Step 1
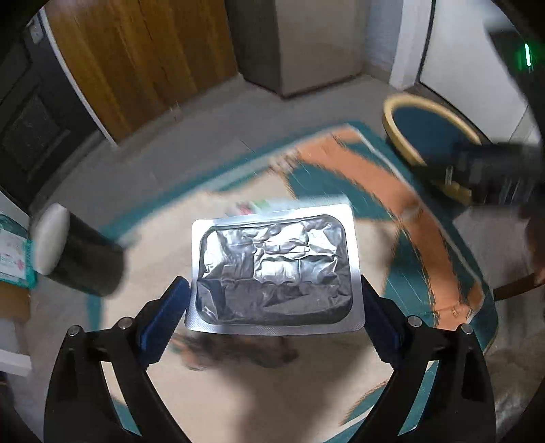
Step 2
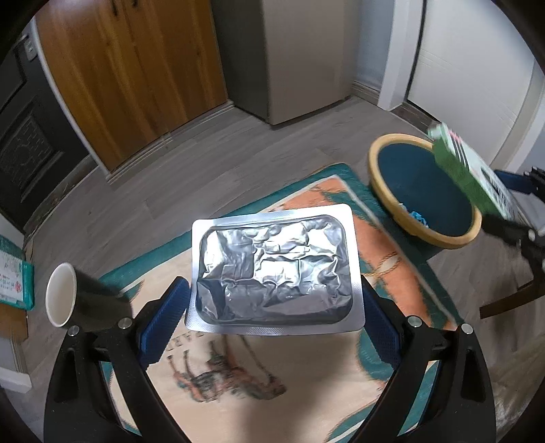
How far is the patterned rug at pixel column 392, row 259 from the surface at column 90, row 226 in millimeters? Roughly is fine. 975
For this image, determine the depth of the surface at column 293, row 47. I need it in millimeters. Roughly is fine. 528
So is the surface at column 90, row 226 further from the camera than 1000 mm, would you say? no
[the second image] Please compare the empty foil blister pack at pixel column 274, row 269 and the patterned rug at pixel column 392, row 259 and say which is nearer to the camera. empty foil blister pack
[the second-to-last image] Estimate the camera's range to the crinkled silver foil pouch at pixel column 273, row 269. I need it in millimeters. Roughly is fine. 105
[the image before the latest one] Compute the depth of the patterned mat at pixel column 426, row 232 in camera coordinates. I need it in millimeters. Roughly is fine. 206
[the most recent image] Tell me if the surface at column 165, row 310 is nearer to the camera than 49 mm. no
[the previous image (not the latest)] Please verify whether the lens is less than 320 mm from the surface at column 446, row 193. yes
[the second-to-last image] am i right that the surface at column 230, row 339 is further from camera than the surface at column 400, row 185 no
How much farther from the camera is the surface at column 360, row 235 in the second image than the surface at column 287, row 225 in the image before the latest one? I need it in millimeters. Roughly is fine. 163
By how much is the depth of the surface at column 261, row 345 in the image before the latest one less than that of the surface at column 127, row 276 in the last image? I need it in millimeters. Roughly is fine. 81
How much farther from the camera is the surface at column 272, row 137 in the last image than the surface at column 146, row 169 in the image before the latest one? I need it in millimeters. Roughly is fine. 124
